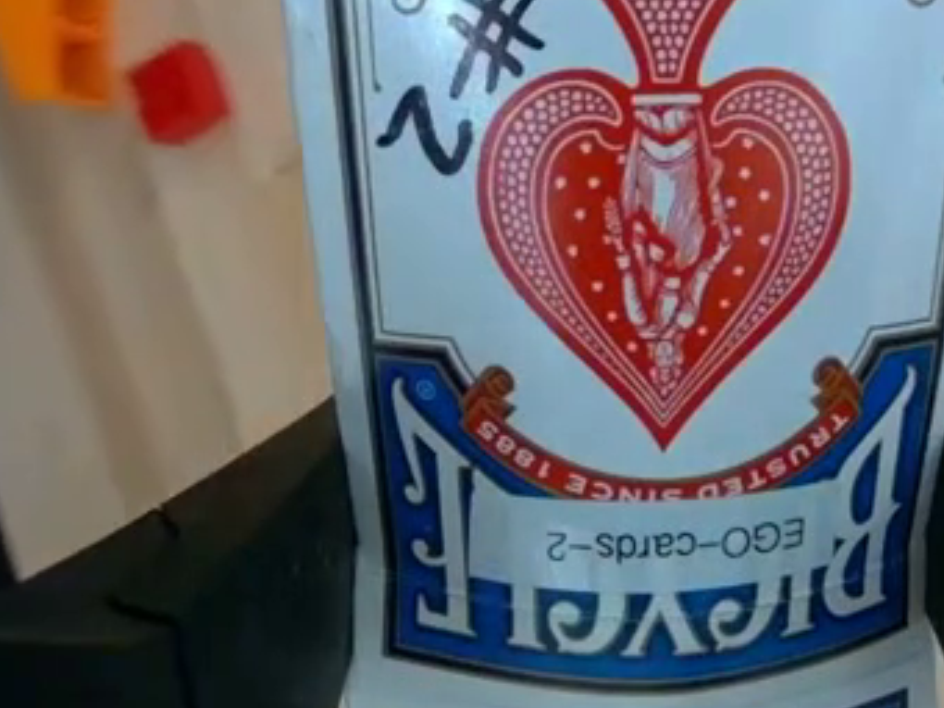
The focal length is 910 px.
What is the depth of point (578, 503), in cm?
8.3
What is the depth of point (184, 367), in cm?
38.0
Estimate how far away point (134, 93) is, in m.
0.36
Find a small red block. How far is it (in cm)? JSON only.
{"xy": [176, 84], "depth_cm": 36.1}
